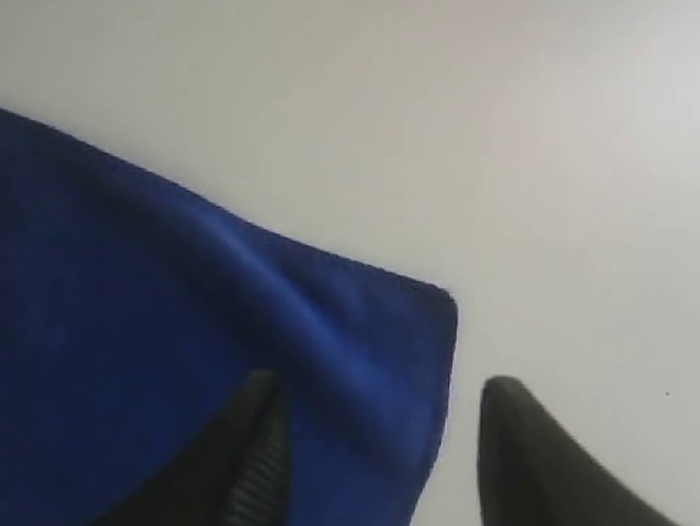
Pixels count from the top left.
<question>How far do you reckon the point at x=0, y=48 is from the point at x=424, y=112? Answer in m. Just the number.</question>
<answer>0.158</answer>
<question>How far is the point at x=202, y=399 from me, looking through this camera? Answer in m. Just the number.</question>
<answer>0.267</answer>
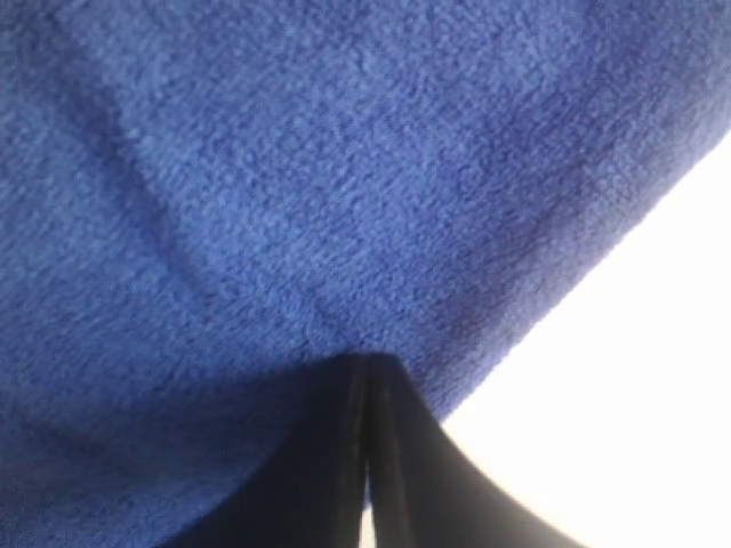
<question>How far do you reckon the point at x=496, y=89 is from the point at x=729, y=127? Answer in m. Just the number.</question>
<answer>0.057</answer>
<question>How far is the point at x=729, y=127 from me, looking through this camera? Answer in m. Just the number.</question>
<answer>0.119</answer>
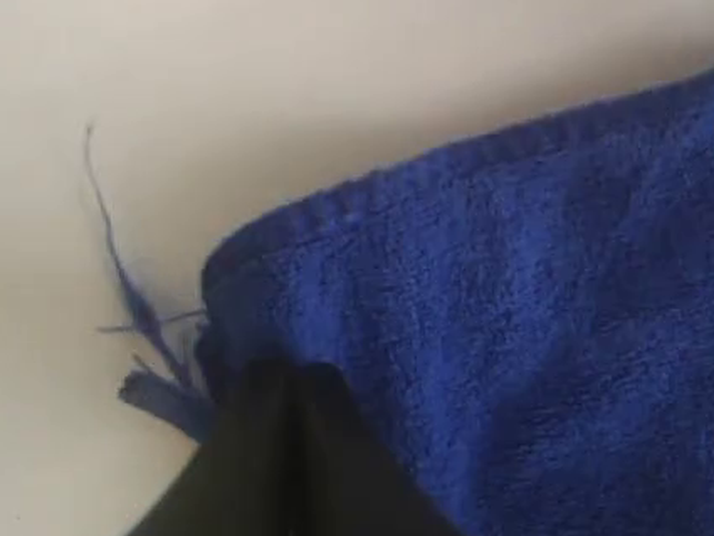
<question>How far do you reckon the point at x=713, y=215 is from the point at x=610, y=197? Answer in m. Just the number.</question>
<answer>0.017</answer>
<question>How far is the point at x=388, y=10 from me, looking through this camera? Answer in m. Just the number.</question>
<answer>0.146</answer>
